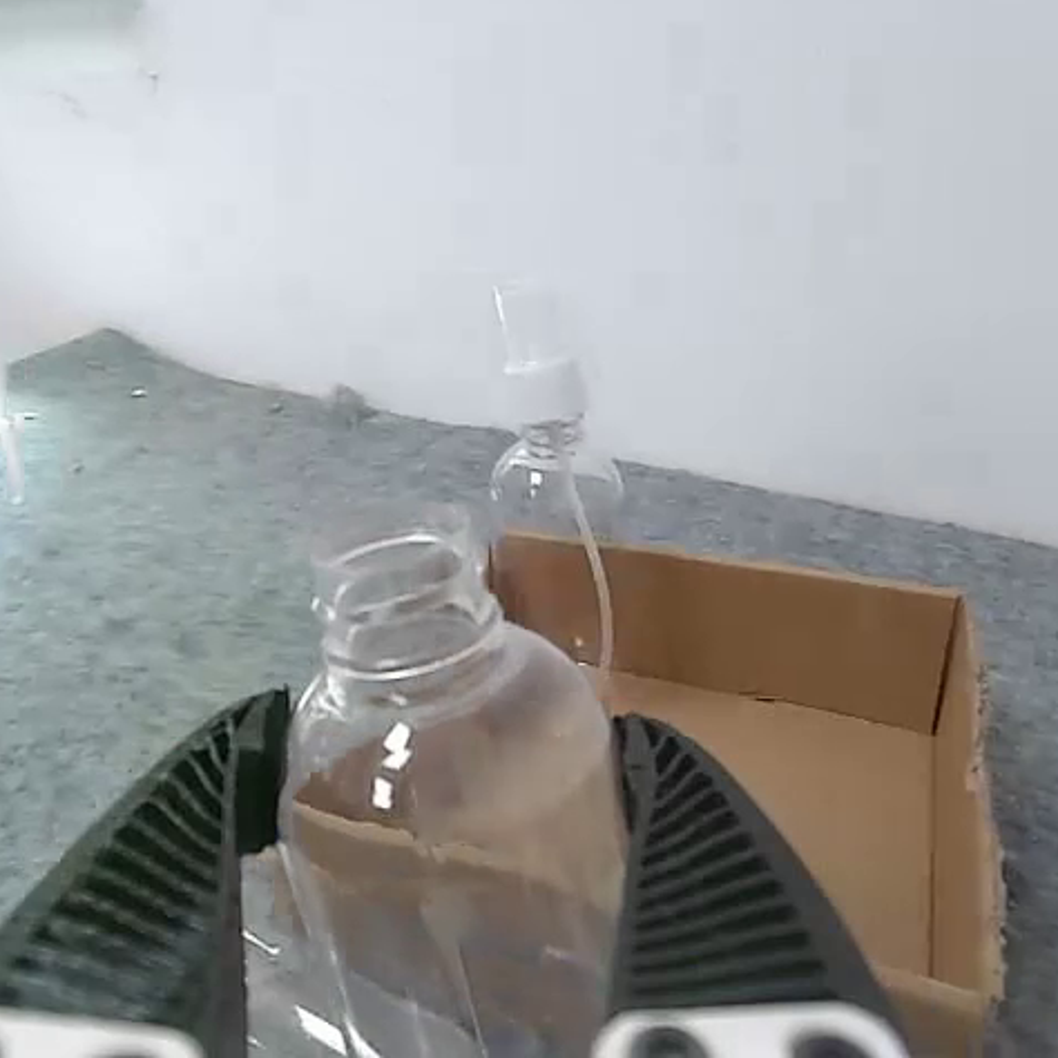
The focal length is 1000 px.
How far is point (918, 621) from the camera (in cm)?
29.9
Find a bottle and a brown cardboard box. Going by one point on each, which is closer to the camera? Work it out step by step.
Bottle: pixel (449, 802), depth ≈ 11.1 cm
Brown cardboard box: pixel (826, 688), depth ≈ 32.4 cm
Depths: 11.1 < 32.4
Answer: bottle
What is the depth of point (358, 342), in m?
0.576
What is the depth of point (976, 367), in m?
0.401
